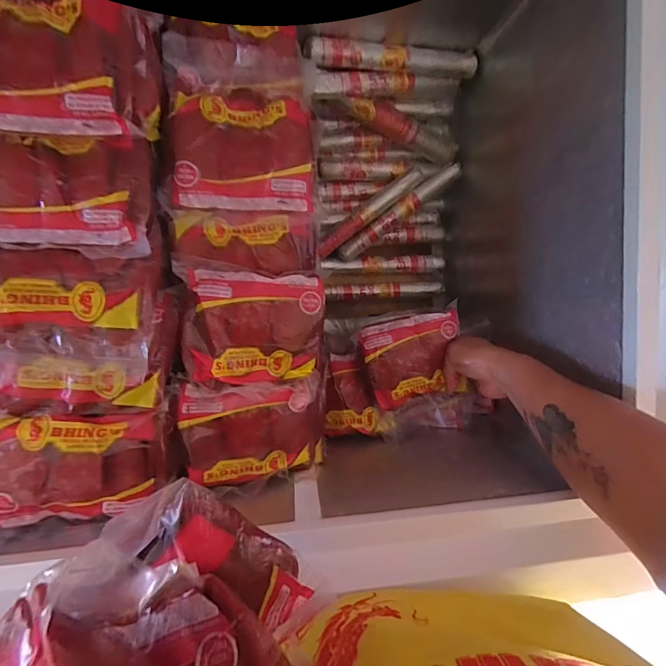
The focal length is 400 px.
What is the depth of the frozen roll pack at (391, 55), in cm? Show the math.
Edges: (304, 50), (477, 68)
True span ≈ 23.0 cm
Apparent span = sqrt((477 - 304)^2 + (68 - 50)^2) = 174 px
Depth = focal length * true span / apparent span = 400 * 23.0 / 174 = 52.9 cm
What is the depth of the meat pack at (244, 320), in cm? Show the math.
Edges: (181, 329), (323, 328)
True span ≈ 13.1 cm
Apparent span = sqrt((323 - 181)^2 + (329 - 328)^2) = 142 px
Depth = focal length * true span / apparent span = 400 * 13.1 / 142 = 36.9 cm
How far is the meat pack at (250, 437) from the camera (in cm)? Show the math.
Edges: (176, 425), (323, 425)
True span ≈ 14.1 cm
Apparent span = 323 - 176 = 147 px
Depth = focal length * true span / apparent span = 400 * 14.1 / 147 = 38.4 cm
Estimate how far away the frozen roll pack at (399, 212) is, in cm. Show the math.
Edges: (340, 257), (460, 165)
True span ≈ 24.5 cm
Apparent span = sqrt((460 - 340)^2 + (257 - 165)^2) = 151 px
Depth = focal length * true span / apparent span = 400 * 24.5 / 151 = 64.9 cm
